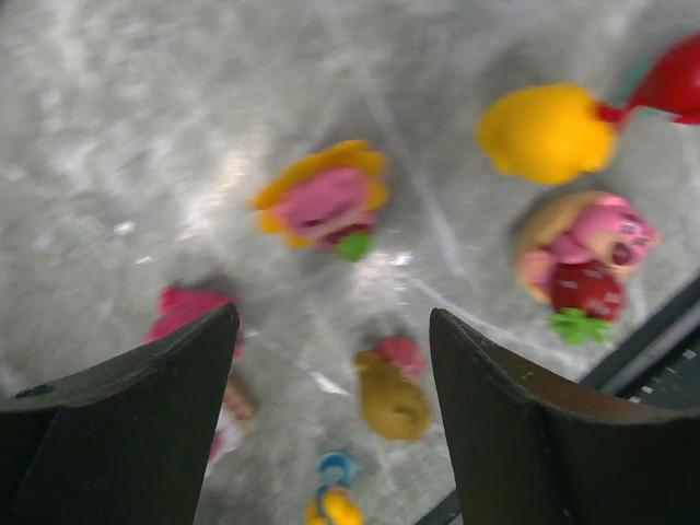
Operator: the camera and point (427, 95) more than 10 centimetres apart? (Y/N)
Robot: Y
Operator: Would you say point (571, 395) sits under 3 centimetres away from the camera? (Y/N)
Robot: N
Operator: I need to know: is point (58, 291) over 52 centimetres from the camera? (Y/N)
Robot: N
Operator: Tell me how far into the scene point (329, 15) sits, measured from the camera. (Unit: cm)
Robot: 18.7 centimetres
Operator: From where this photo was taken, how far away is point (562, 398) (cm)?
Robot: 7.3 centimetres
